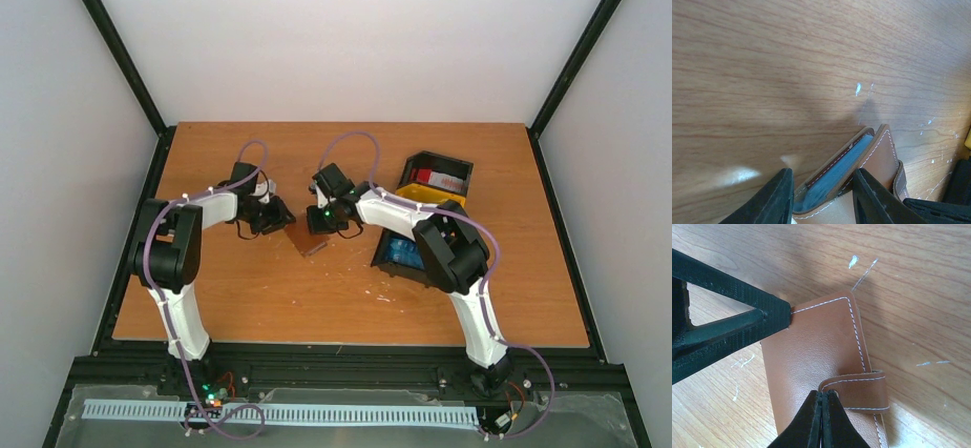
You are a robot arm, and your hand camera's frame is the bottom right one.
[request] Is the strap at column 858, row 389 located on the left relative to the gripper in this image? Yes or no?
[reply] no
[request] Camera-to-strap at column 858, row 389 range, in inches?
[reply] 3.8 inches, roughly.
